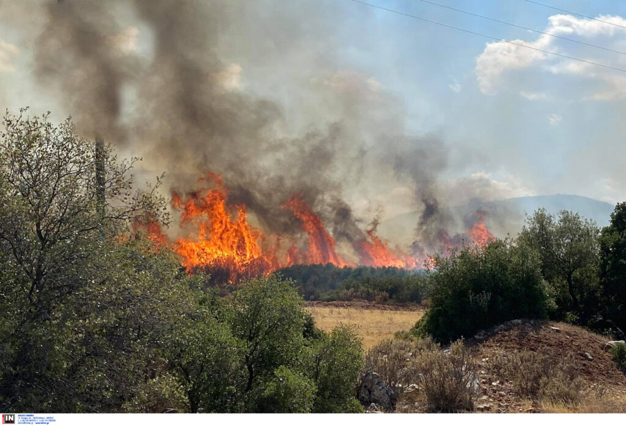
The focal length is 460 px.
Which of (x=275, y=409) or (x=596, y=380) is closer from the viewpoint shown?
(x=275, y=409)

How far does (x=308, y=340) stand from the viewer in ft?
52.0

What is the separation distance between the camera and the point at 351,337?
50.7 feet

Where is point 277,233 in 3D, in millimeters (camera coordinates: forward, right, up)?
(63312, -4864, -2876)

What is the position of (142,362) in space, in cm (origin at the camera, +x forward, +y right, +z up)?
(1157, -431, -380)

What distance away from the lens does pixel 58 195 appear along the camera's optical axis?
1162 centimetres

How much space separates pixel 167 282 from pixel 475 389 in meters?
11.1

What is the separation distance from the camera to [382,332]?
113 feet

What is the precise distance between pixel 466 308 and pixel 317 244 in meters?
44.2

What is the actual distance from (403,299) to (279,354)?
50.8 m

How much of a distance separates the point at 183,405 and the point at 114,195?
625 centimetres

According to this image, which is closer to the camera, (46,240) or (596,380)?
(46,240)

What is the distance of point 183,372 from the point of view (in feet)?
41.2

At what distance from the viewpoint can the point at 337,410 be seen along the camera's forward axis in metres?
12.9

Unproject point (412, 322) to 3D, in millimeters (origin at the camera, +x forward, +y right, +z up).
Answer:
(42812, 9353, -10297)

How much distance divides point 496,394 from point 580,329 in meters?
11.0

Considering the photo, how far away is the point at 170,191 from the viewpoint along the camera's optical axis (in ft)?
165

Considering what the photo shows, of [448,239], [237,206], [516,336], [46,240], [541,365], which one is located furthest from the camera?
[448,239]

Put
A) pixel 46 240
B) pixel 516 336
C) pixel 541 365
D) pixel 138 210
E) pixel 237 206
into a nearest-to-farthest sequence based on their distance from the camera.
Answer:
1. pixel 46 240
2. pixel 138 210
3. pixel 541 365
4. pixel 516 336
5. pixel 237 206

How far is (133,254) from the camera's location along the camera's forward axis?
1339 centimetres

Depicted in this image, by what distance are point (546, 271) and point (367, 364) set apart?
20454 mm

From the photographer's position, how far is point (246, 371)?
12.7 meters
